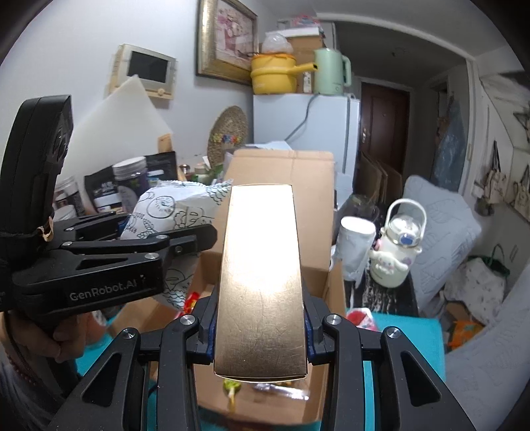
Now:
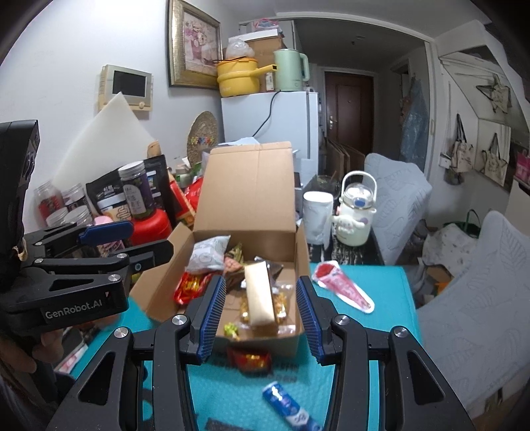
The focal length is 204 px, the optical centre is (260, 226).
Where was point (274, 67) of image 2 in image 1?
[315, 66]
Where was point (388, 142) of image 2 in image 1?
[420, 162]
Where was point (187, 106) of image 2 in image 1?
[214, 98]
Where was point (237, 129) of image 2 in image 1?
[268, 130]
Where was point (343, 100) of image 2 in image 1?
[377, 113]
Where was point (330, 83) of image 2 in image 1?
[366, 94]
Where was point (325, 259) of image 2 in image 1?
[355, 300]
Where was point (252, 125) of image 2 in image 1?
[285, 128]
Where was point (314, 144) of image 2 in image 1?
[351, 157]
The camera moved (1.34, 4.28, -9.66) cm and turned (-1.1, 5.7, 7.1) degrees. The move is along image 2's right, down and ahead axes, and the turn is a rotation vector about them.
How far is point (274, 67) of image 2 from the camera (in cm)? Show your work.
In image 1: (315, 66)
Lens distortion: too large to triangulate
Depth ≈ 70.3 cm
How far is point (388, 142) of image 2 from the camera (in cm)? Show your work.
In image 1: (420, 162)
Lens distortion: too large to triangulate
Depth ≈ 253.2 cm
